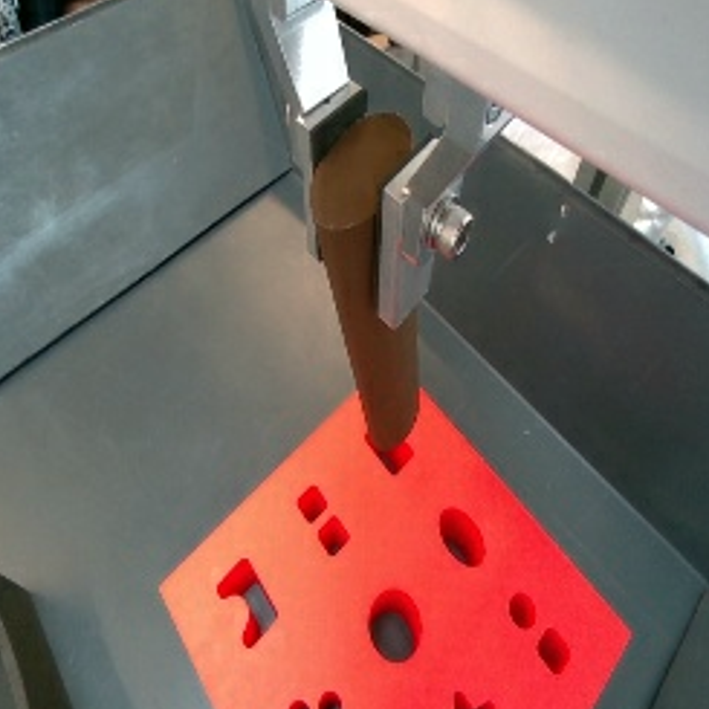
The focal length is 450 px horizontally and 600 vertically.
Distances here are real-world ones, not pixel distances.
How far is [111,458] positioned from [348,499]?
0.741 ft

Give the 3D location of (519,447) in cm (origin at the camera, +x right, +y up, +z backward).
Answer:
(15.0, -6.4, -41.5)

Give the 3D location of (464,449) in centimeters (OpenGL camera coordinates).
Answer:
(8.7, -5.7, -35.9)

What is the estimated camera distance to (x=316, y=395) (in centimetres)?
43.5

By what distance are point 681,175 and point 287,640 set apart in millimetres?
296

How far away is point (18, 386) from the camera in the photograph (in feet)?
1.42

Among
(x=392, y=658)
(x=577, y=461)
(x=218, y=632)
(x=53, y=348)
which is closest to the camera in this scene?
(x=218, y=632)

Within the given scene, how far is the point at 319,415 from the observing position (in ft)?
1.40

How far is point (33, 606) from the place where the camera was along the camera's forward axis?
341mm

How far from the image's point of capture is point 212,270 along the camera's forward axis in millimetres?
504

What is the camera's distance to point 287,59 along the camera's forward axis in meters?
0.12

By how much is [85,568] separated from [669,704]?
44.3cm

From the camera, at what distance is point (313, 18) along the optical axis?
0.12 metres

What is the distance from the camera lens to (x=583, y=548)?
0.38 m

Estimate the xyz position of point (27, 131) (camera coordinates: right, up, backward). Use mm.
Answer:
(-326, 167, -438)

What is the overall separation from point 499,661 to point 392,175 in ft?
0.87

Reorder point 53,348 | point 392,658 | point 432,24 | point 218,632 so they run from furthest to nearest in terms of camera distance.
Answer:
point 53,348 > point 392,658 > point 218,632 > point 432,24

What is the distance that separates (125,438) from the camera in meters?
0.41

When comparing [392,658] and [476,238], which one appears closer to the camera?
[392,658]

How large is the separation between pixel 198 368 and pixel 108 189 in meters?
0.18

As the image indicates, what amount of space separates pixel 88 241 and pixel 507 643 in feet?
1.57

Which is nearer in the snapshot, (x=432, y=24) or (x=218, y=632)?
(x=432, y=24)

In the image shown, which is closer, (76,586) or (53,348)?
(76,586)
